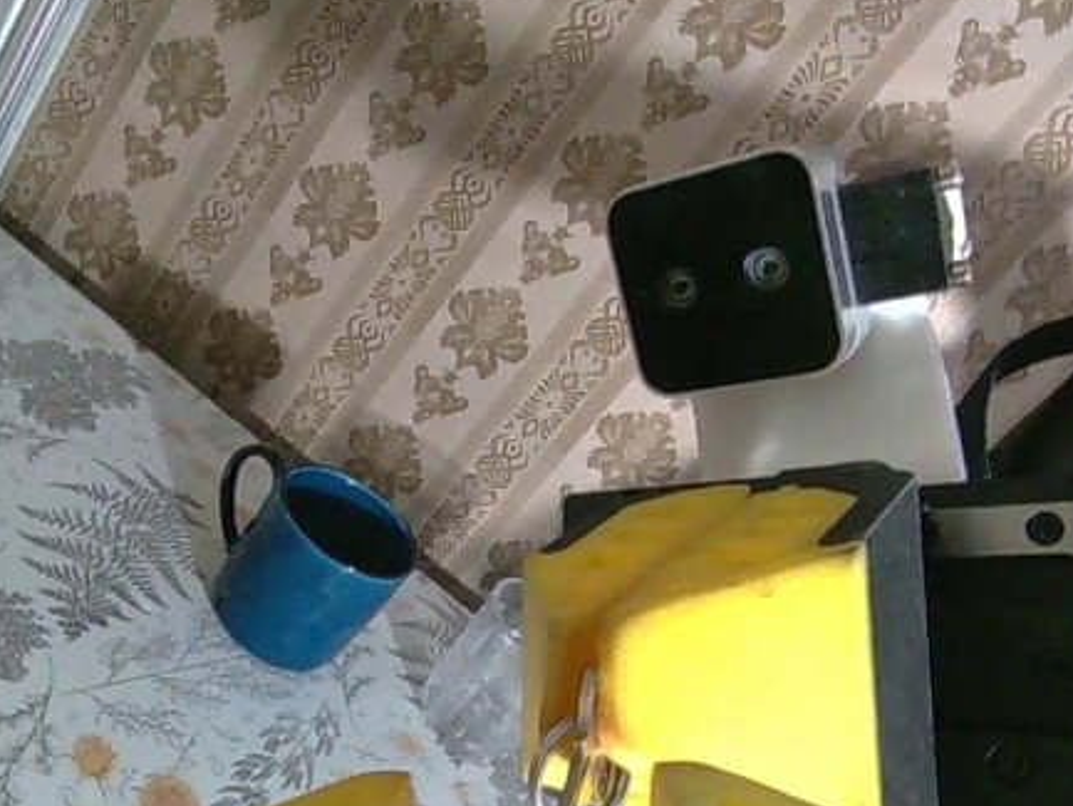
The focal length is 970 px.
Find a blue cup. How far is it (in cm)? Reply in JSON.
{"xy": [323, 556], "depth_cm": 49.2}
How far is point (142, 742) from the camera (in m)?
0.44
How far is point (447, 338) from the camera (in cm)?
71.6
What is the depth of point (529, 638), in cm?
13.3
